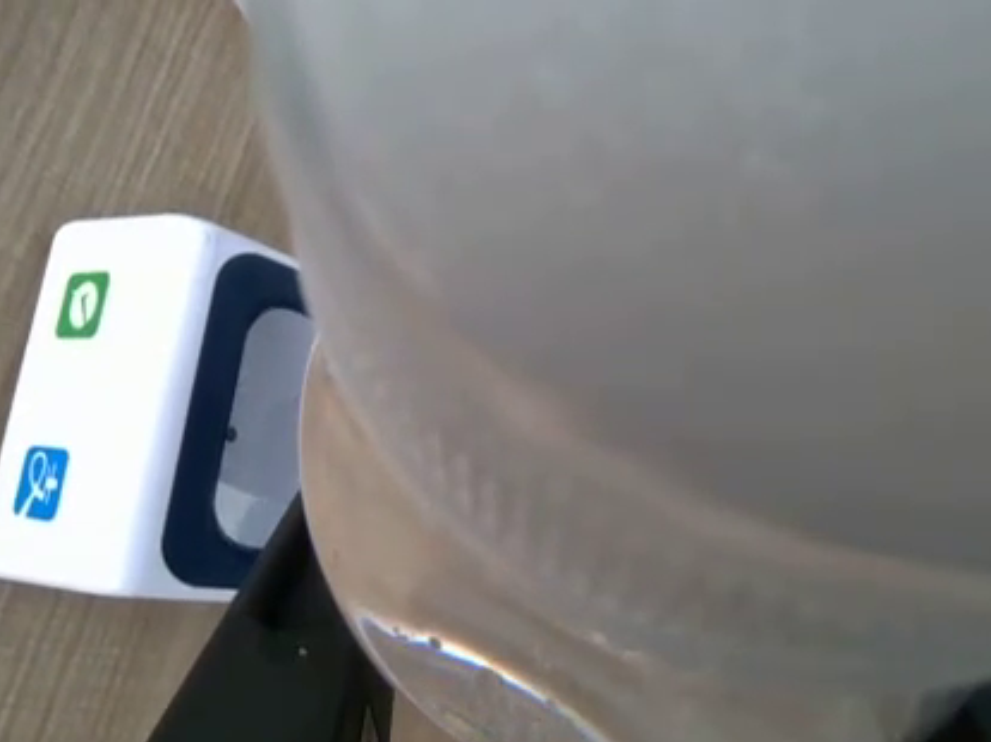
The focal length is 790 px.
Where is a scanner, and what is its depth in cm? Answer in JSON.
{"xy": [123, 408], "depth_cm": 17.2}
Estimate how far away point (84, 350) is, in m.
0.181
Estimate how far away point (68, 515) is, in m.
0.174
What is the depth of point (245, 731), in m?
0.072
